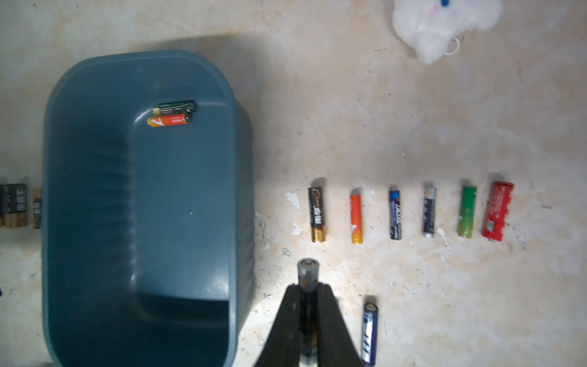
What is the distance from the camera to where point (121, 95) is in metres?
0.20

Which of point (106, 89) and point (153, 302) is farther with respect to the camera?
point (153, 302)

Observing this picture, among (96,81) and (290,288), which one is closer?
(290,288)

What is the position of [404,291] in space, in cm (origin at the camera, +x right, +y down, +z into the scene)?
(9.9, 9.7, 19.4)

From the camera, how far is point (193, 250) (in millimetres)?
217

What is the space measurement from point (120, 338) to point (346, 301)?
21.3cm

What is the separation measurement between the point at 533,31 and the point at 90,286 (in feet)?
1.49

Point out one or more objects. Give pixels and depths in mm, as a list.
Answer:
- grey-capped battery [307, 268]: 83 mm
- storage box [177, 206]: 219 mm
- table [413, 126]: 194 mm

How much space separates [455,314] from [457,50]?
22.6 centimetres

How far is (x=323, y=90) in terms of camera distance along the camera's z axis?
20.5 cm

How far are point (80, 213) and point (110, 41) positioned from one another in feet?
0.60

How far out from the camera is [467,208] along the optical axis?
180 mm

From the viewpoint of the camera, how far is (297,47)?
0.683ft

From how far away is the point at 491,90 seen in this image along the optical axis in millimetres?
186

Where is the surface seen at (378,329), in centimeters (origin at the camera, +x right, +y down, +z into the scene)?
(7.6, 13.3, 19.6)

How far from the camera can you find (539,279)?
7.07 inches

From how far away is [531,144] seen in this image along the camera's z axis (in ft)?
0.59
